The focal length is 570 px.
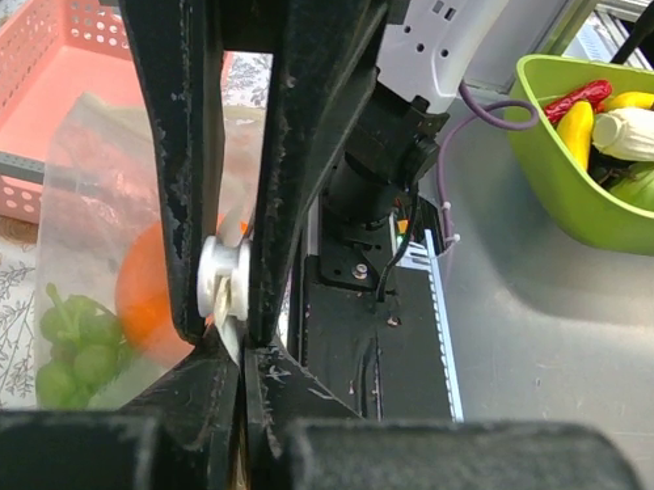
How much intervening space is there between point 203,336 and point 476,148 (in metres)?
0.648

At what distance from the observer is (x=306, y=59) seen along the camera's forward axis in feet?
0.305

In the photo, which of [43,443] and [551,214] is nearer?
[43,443]

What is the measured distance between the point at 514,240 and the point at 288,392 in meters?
0.571

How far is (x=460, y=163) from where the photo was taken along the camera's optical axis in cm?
68.7

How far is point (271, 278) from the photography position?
0.105m

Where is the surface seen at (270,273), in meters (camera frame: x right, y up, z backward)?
(-0.011, -0.005, -0.105)

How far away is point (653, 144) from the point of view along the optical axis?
2.007ft

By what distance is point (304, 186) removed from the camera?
101mm

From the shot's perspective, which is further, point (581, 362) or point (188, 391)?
point (581, 362)

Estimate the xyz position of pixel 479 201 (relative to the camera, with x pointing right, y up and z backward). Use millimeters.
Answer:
(164, 48, -650)

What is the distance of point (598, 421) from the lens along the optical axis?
19.68 inches

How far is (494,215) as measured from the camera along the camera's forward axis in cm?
64.1

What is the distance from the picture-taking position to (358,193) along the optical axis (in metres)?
0.523

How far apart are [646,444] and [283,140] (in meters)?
0.518

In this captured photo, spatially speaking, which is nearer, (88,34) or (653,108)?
(88,34)

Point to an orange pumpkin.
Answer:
(144, 291)

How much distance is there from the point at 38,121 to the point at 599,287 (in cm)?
59.3
